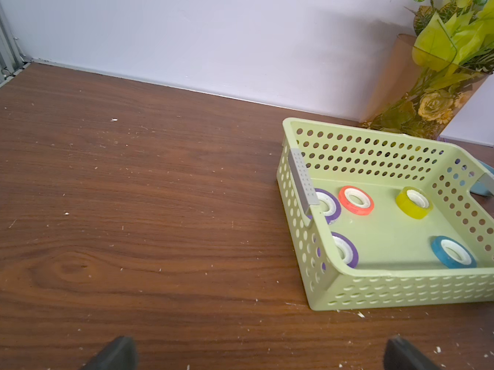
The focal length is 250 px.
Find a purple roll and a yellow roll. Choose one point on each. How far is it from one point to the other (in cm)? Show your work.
Purple roll: pixel (325, 196), depth ≈ 34.5 cm
Yellow roll: pixel (414, 202), depth ≈ 37.1 cm
Offset across the image ≈ 13.9 cm
Depth offset = 37.1 − 34.5 = 2.6 cm
Distance = √(offset across the image² + depth offset²) = √(13.9² + 2.6²) = 14.1 cm
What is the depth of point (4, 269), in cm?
20.7
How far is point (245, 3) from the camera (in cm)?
44.4
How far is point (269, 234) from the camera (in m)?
0.294
